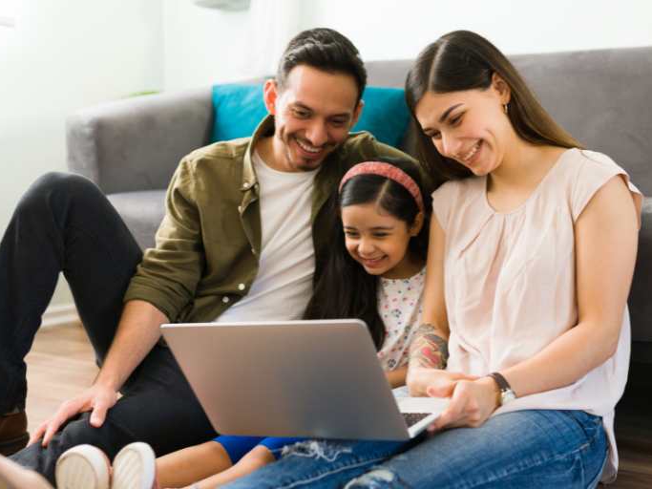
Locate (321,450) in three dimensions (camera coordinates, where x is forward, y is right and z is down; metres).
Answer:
(1.09, -0.01, 0.24)

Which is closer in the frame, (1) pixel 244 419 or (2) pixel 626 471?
(1) pixel 244 419

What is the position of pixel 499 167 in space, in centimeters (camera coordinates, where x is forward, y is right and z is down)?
(130, 25, -11)

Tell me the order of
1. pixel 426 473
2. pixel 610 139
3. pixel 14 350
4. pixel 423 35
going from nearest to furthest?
pixel 426 473, pixel 14 350, pixel 610 139, pixel 423 35

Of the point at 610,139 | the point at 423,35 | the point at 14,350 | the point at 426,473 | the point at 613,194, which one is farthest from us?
the point at 423,35

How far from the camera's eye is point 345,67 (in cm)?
148

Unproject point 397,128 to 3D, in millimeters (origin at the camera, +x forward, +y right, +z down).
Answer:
(2197, 171, -278)

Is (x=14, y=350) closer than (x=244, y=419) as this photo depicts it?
No

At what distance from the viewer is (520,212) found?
1.26m

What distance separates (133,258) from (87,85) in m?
1.62

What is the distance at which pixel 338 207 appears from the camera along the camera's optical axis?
4.94 feet

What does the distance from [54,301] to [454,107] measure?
1979 millimetres

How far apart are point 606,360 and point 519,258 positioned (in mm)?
174

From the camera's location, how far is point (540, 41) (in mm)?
2396

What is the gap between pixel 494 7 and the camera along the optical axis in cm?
246

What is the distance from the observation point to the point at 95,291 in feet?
4.77

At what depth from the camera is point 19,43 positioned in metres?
2.74

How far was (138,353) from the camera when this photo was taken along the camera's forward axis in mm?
1417

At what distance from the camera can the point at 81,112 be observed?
239 cm

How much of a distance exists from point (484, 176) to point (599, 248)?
246 mm

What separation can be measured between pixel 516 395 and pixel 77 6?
2262mm

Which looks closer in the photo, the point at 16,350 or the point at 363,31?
the point at 16,350

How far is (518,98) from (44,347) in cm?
169
